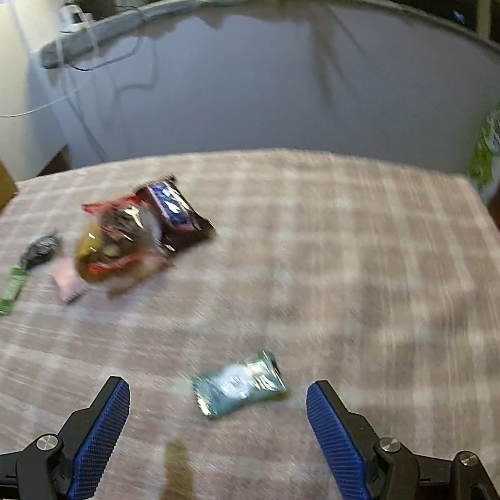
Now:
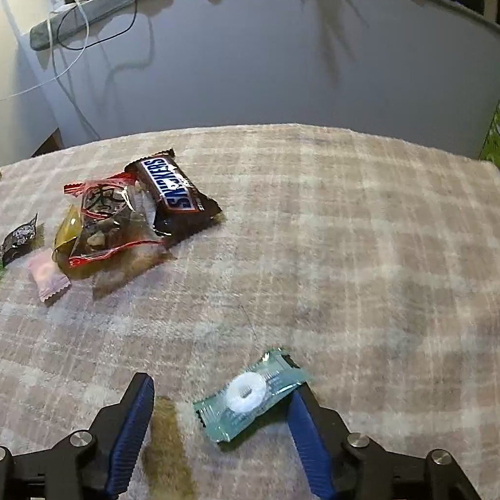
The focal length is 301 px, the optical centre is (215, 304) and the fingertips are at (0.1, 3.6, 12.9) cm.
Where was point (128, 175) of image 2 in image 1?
[137, 198]
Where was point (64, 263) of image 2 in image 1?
[84, 270]
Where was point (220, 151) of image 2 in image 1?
[215, 176]
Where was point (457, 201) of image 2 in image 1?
[423, 215]
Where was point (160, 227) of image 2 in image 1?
[164, 241]
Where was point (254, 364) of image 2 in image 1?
[239, 354]
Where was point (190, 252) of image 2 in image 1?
[187, 263]
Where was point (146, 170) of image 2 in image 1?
[152, 194]
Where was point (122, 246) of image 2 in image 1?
[132, 257]
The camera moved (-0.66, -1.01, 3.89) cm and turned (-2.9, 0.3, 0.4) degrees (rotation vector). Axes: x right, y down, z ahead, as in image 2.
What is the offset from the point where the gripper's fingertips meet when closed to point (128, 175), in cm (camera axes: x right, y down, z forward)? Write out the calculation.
Match in image 1: (137, 198)
Lens distortion: too large to triangulate
Estimated depth ≈ 19.1 cm
Right of the camera ≈ -6.1 cm
Down from the camera ≈ -9.0 cm
Offset = (right, down, depth) − fingertips = (-6.1, -9.0, 19.1) − (0.1, 3.6, 12.9) = (-6.2, -12.6, 6.2) cm
Between the fingers? no
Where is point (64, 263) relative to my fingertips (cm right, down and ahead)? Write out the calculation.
Match in image 1: (84, 270)
Lens distortion: too large to triangulate
Estimated depth ≈ 17.0 cm
Right of the camera ≈ -9.4 cm
Down from the camera ≈ -2.6 cm
Offset = (right, down, depth) − fingertips = (-9.4, -2.6, 17.0) − (0.1, 3.6, 12.9) = (-9.5, -6.2, 4.1) cm
Between the fingers? no
